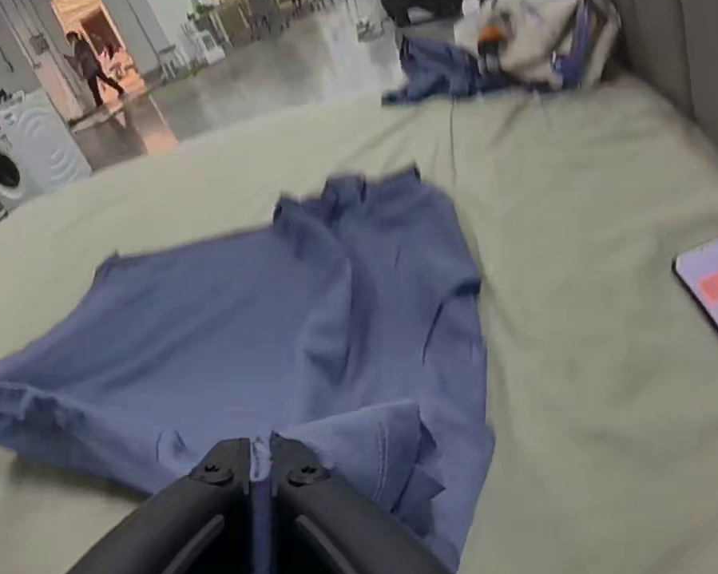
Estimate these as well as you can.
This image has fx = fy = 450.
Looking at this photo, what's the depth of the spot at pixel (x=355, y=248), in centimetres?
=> roughly 53.0 cm
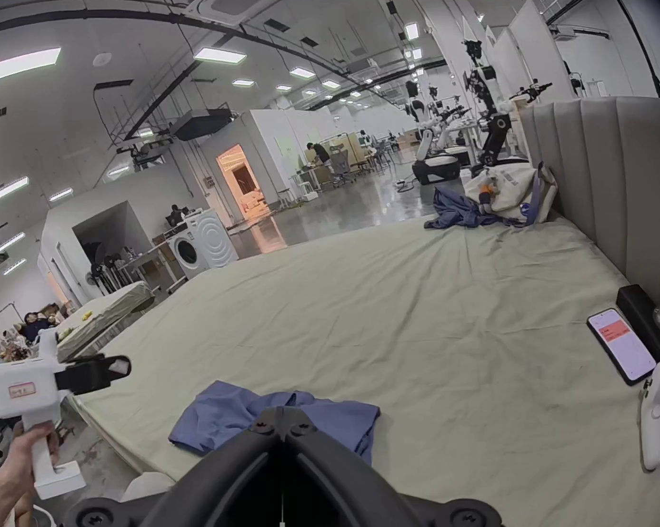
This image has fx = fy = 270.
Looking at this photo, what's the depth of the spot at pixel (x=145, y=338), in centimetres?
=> roughly 92.4 cm
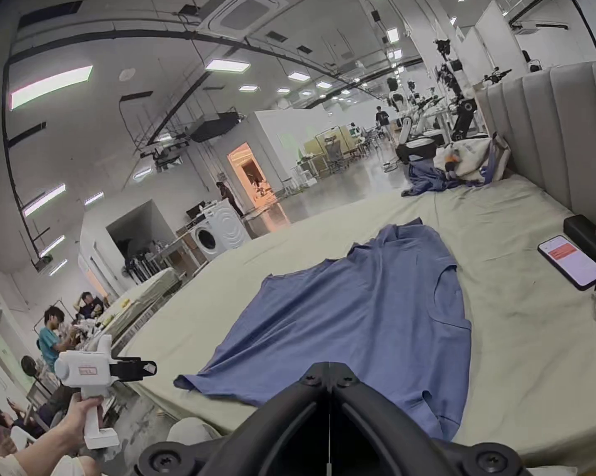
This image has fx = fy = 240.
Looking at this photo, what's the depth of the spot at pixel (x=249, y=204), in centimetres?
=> roughly 777.9 cm
